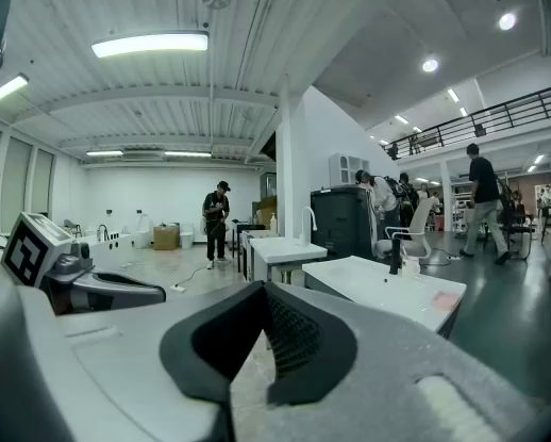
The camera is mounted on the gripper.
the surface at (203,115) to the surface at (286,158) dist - 188 cm.
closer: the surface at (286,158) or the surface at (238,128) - The surface at (286,158).
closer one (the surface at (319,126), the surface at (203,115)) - The surface at (203,115).
